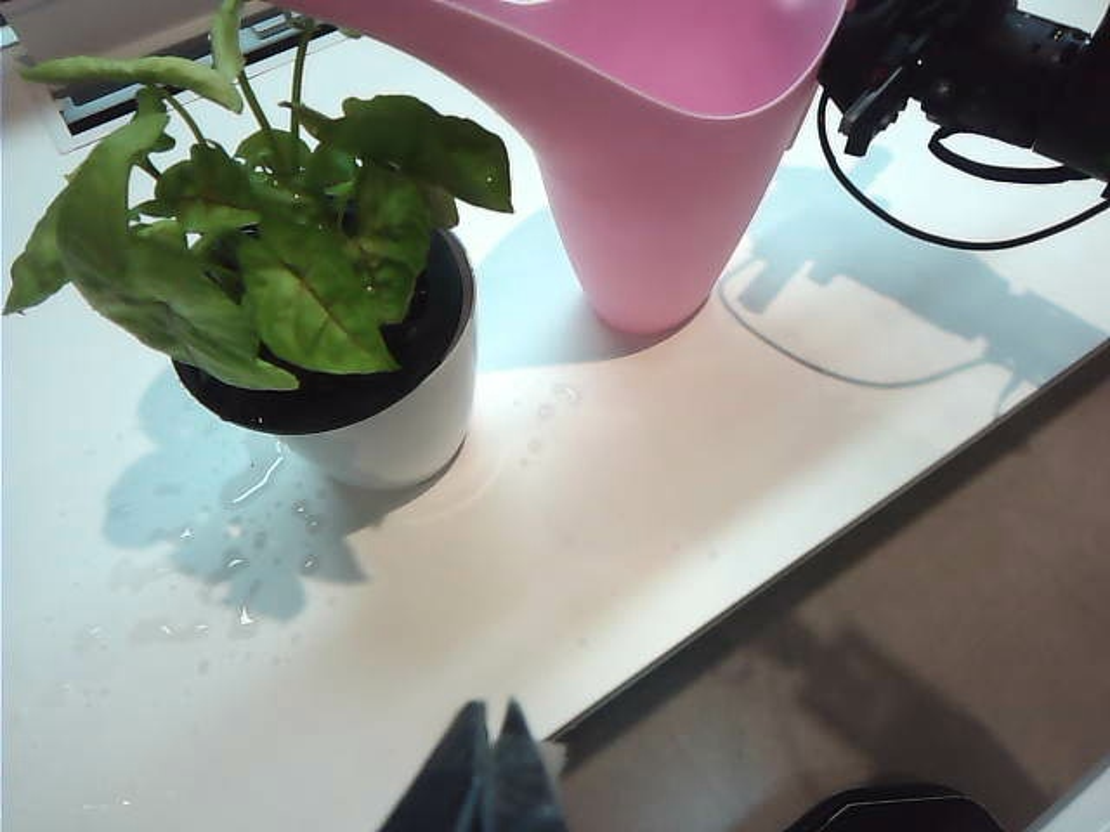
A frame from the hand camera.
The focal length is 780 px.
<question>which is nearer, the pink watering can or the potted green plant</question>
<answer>the potted green plant</answer>
